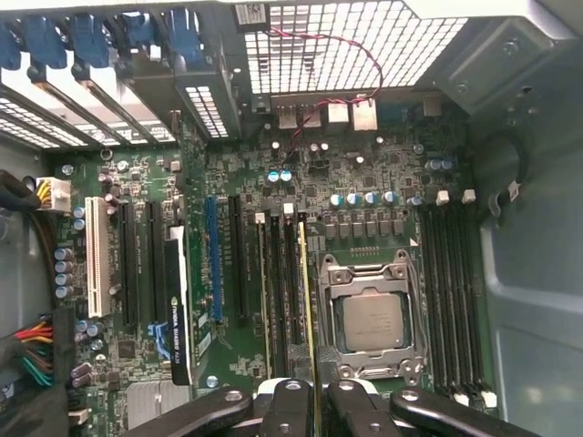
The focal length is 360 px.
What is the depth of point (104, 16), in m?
0.154
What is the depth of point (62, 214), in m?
0.266
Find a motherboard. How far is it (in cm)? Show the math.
Location: (240, 264)
Opposite edges: (57, 283), (476, 255)
Size in the image = sqrt((476 - 57)^2 + (283 - 255)^2) = 420 px
Real size ≈ 31.4 cm
Distance from the camera = focal length * real size / size in the image = 360 * 31.4 / 420 = 26.9 cm
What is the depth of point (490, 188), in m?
0.264
